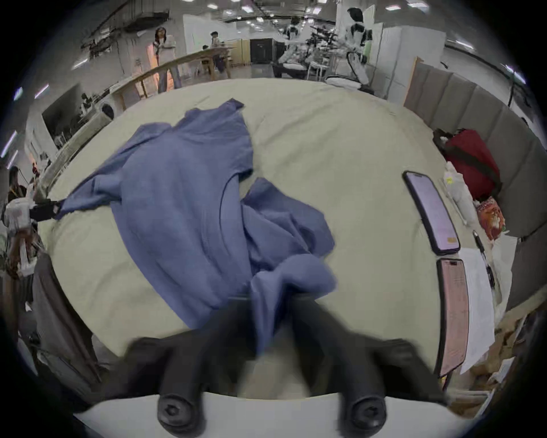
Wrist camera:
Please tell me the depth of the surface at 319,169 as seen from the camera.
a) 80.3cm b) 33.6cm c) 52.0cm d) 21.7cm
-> d) 21.7cm
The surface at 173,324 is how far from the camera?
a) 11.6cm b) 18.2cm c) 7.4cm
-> a) 11.6cm
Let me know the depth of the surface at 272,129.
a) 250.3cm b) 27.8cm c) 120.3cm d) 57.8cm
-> b) 27.8cm
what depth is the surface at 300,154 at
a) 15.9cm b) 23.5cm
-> b) 23.5cm
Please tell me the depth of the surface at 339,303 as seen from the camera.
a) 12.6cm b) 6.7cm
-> a) 12.6cm
